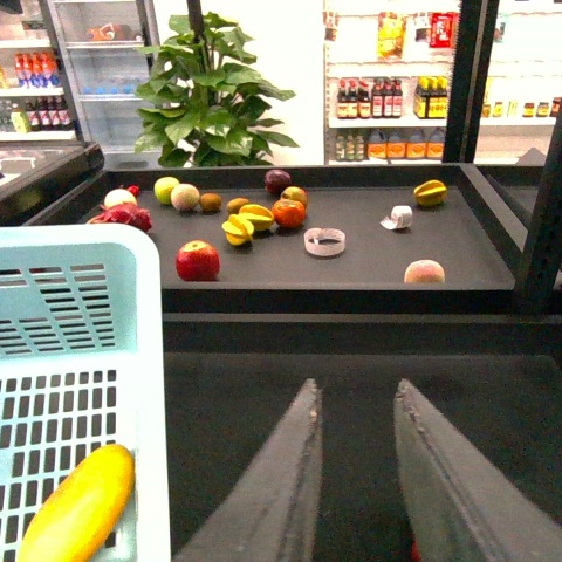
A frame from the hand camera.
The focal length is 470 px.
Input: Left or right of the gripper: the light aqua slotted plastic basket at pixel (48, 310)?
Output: left
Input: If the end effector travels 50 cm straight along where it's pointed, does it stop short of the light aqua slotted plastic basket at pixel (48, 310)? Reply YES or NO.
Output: NO
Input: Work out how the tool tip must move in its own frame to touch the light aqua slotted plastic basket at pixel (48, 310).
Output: left 24.7 cm, down 16.2 cm, forward 28.0 cm
